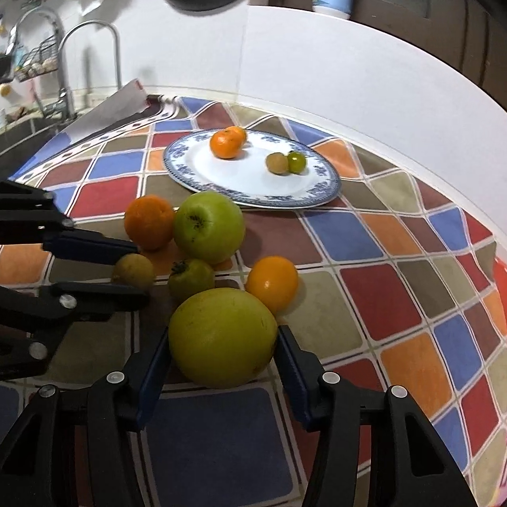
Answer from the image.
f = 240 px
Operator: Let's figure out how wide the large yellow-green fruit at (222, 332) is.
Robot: 1.8 inches
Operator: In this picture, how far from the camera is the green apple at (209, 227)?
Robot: 5.8 inches
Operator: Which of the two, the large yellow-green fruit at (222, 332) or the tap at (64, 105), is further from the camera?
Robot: the tap
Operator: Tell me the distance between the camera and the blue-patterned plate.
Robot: 10.3 inches
